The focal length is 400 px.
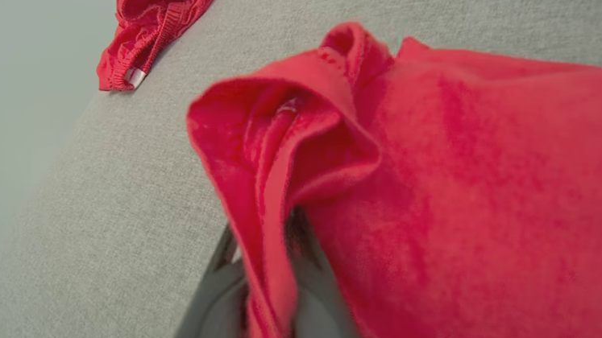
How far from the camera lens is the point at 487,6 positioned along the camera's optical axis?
8.32 inches

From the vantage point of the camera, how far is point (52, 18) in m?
0.836

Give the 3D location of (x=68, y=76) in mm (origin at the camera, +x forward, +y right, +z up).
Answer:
(878, -542, 218)

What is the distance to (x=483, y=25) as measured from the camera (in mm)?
205

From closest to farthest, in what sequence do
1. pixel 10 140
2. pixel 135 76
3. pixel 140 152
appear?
1. pixel 140 152
2. pixel 135 76
3. pixel 10 140

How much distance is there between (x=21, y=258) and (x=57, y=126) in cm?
64.8

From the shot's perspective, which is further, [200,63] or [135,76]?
[135,76]

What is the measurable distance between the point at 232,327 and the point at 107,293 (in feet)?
0.701

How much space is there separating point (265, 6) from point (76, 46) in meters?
0.759

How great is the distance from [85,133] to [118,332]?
9.70 inches

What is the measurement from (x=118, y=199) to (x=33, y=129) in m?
0.732

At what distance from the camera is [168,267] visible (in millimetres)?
223

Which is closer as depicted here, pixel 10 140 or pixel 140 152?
pixel 140 152

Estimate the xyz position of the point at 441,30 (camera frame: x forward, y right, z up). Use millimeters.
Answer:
(217, 72, 72)

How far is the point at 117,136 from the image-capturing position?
342 mm

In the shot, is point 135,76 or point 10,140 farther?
point 10,140

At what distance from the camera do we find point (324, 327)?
2.63 inches

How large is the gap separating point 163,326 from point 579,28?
23.9 cm

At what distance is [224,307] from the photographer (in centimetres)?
7.0

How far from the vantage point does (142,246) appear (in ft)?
0.801

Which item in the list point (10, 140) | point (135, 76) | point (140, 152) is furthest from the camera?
point (10, 140)

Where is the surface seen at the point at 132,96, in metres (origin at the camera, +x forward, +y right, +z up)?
(0.370, -0.162, 0.071)

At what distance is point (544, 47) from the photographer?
0.181 meters
